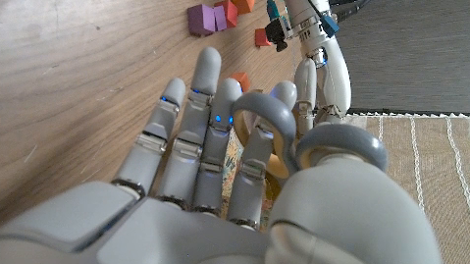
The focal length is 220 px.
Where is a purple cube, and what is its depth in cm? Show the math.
Location: (200, 12)
Edge pixels: (188, 20), (214, 18)
Size in pixels = √((214 − 188)² + (20 − 18)²) = 26 px
True size ≈ 3.5 cm
Distance = focal length × true size ÷ size in pixels = 220 × 3.5 ÷ 26 = 29.6 cm
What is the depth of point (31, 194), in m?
0.169
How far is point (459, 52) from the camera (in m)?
1.416
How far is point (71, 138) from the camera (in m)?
0.188
